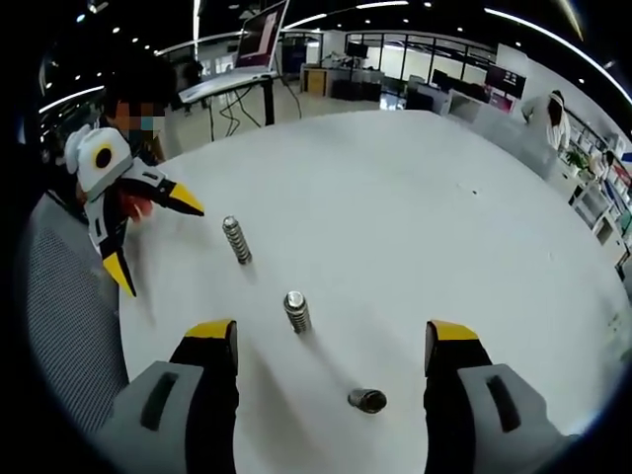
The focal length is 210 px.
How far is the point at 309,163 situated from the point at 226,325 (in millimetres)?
334

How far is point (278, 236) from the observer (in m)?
0.241

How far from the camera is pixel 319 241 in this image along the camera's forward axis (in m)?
0.237

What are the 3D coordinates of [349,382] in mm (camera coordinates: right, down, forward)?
(20, 116, 134)

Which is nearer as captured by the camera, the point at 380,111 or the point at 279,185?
the point at 279,185

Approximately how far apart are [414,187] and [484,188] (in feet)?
0.661

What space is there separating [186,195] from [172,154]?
8.086 feet

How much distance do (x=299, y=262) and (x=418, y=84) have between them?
14.963ft

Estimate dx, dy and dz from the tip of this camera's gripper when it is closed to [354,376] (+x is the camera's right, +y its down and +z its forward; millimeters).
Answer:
(20, 51, 12)

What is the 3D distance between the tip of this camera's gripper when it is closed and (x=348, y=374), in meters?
0.053

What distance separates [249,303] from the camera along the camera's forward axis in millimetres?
181

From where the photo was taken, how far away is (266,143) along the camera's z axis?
0.436 metres

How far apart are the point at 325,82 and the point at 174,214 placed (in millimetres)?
4703

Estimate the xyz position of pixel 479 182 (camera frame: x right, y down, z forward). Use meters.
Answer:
(0.351, -0.118, 0.366)

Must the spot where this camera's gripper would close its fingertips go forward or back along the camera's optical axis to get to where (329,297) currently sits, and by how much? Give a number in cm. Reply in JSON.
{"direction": "forward", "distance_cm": 6.3}

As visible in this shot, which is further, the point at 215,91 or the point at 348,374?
the point at 215,91

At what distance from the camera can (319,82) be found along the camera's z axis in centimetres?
368.8

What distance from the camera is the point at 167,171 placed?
1.223 ft

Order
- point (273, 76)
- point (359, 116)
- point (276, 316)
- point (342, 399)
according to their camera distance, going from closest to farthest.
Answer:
point (342, 399) < point (276, 316) < point (273, 76) < point (359, 116)

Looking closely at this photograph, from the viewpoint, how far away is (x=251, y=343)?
15.5cm

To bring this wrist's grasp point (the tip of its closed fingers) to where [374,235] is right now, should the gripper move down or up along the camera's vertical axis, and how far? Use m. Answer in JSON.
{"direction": "up", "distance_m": 0.061}

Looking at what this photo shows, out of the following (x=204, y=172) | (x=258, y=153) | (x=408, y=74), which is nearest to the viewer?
(x=204, y=172)

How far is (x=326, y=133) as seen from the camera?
474mm

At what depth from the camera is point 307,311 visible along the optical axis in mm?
142

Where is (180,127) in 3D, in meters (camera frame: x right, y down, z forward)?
(-2.320, -1.731, 2.481)

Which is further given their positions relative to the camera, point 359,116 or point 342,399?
point 359,116

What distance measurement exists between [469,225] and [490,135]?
0.771m
